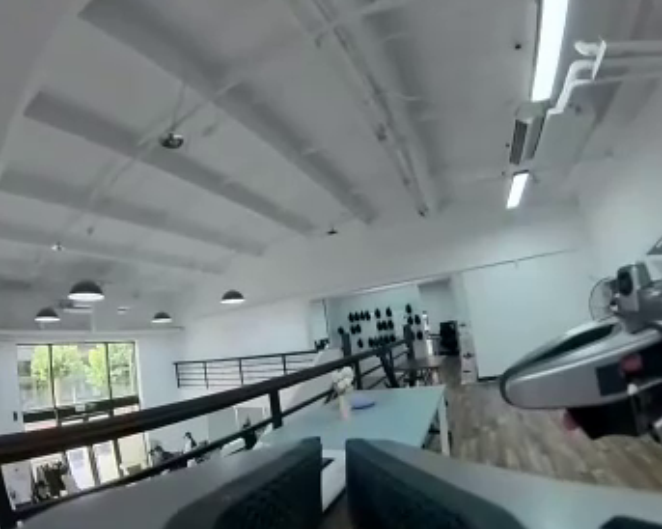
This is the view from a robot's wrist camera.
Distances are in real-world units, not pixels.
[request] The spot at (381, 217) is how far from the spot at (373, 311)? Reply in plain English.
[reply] That's roughly 2.01 meters.
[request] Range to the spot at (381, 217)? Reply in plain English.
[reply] It's roughly 6.10 meters from the lens.
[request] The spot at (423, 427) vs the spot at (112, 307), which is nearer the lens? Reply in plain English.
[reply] The spot at (423, 427), I think.
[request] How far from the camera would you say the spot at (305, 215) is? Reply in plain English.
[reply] Depth: 5.97 meters.
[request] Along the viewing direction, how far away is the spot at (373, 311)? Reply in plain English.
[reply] Looks like 6.06 meters.
